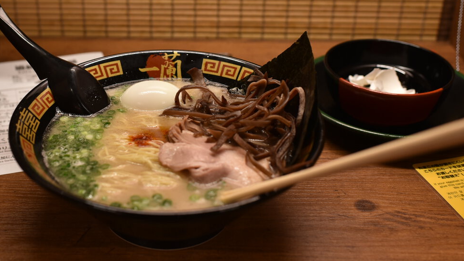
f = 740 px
Q1. How far is the small red bowl seen at (408, 72) from me, looking through this camera? No need to be exact.
A1. 0.68 m

Q2. camera to the black saucer seen at (446, 111) distance pls
No need to be exact.
A2. 0.64 m

Q3. What is the distance between the camera and the black plastic spoon seen at (52, 67)? No need to be exact.
A3. 0.57 m

